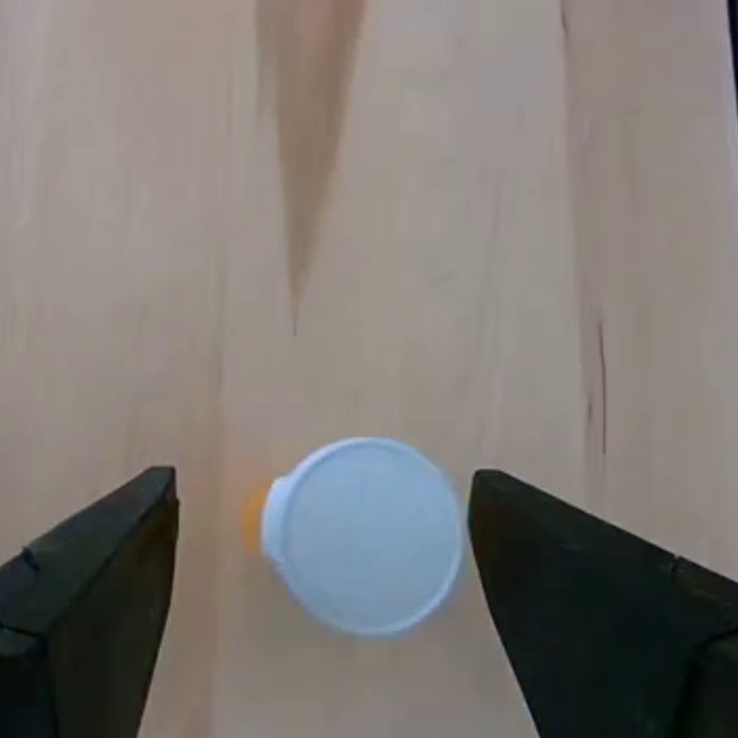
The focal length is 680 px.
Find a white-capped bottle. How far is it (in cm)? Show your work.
Position in the image: (364, 535)
Opposite edges: (305, 456), (430, 612)
Apparent span = sqrt((430 - 305)^2 + (612 - 456)^2) = 200 px
Physical span: about 2.6 cm
Depth = focal length * physical span / apparent span = 680 * 2.6 / 200 = 8.8 cm
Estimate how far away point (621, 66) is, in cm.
18.5
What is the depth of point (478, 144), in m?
0.173
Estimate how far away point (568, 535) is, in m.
0.081
